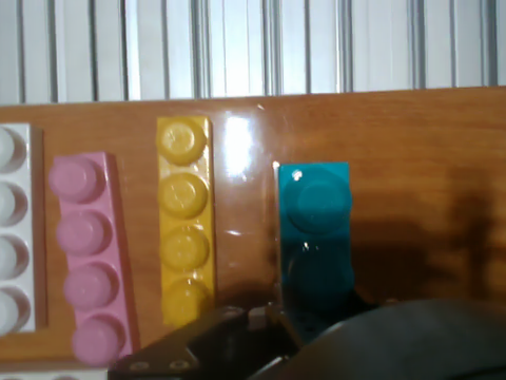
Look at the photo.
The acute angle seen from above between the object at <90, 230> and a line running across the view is 83°.
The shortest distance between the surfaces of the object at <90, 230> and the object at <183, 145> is 21 mm.
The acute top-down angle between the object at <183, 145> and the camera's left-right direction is 89°.
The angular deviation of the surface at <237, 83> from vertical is 90°.
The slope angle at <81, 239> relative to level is 2°.
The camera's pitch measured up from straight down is 0°.
